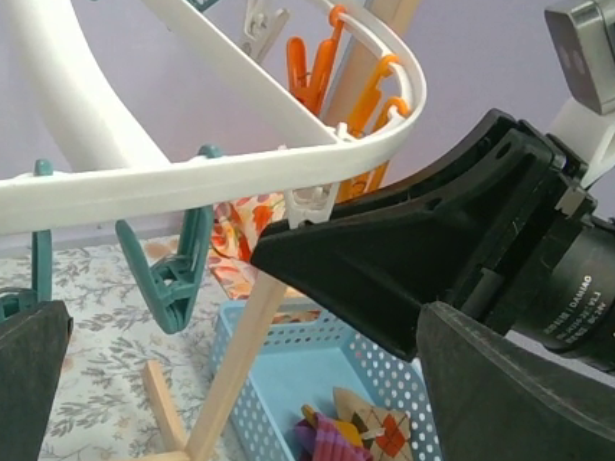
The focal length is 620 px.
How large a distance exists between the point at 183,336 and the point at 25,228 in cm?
60.4

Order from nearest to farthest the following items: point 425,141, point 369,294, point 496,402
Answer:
point 496,402 < point 369,294 < point 425,141

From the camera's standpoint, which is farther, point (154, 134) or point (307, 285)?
point (154, 134)

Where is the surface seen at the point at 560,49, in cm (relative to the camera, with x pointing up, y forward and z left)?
(6.9, 24.6, -9.6)

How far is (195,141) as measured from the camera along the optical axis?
2.852 ft

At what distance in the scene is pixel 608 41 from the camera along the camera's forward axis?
0.226 m

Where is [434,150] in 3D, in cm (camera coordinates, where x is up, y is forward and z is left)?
(11.5, 91.0, -17.9)

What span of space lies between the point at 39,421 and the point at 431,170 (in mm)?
203

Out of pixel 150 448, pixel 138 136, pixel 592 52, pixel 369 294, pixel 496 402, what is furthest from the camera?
pixel 150 448

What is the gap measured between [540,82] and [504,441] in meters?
0.767

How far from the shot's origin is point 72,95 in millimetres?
181

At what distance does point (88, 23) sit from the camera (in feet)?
2.166

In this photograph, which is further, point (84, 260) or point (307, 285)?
point (84, 260)

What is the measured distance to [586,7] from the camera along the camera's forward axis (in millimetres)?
226

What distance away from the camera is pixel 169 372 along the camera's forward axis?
68.1cm

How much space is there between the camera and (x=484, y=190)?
0.771 feet

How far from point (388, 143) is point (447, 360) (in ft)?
0.421

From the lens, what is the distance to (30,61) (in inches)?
7.39

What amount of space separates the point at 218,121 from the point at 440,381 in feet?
2.541

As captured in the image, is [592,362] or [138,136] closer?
[138,136]

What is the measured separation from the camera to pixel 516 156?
0.751 feet

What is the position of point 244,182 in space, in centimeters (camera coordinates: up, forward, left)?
(1.5, 19.7, 2.1)

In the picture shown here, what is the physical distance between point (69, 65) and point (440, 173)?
160 mm
